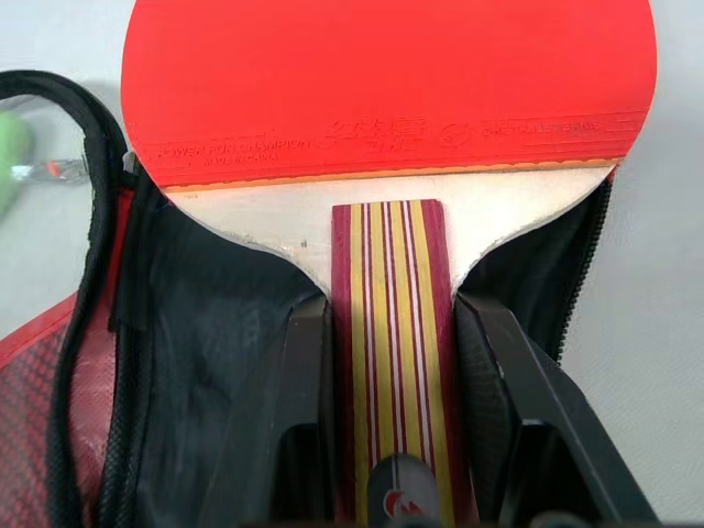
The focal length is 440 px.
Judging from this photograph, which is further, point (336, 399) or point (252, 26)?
point (252, 26)

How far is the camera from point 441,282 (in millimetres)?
88

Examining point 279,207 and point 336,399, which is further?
point 279,207

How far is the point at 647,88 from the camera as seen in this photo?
107 mm

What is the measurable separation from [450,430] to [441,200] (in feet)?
0.167

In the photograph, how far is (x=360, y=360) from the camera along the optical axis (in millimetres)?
80

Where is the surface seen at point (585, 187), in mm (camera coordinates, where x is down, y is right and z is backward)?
(-18, 58, -104)

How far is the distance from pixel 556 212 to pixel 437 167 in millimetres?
30

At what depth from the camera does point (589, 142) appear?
105 millimetres

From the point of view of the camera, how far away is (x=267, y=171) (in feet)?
0.354

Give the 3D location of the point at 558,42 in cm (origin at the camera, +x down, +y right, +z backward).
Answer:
(-5.7, 5.4, -10.9)

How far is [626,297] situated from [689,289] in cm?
1.8

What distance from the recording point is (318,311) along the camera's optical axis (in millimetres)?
79

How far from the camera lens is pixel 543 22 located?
11.0cm

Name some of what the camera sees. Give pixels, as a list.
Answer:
- open black fabric case (209, 329)

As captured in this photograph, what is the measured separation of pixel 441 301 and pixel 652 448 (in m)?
0.079

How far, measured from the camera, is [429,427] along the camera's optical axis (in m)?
0.076
